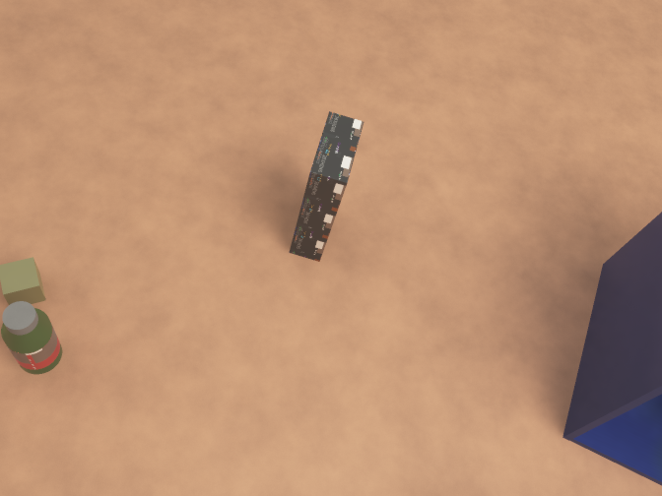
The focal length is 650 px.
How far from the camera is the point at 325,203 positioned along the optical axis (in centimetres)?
71.8

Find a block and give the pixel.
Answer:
(22, 281)

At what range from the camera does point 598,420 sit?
703mm

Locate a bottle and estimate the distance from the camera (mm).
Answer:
[31, 338], 624 mm

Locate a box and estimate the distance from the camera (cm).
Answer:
[326, 185], 69.1 cm

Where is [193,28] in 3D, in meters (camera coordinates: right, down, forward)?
(-0.213, -0.341, 0.995)

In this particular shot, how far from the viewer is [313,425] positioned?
2.351 ft

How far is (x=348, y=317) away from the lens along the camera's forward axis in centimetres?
79.2

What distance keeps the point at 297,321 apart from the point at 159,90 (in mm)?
403

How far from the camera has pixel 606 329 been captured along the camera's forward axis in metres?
0.791

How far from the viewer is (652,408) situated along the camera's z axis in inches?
31.41

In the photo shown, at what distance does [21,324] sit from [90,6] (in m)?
0.581

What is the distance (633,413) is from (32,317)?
0.687 meters

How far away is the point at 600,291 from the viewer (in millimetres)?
867

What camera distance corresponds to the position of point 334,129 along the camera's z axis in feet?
2.341

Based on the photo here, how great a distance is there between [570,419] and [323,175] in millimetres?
409

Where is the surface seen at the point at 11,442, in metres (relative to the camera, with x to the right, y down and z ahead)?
(-0.326, 0.198, 0.649)
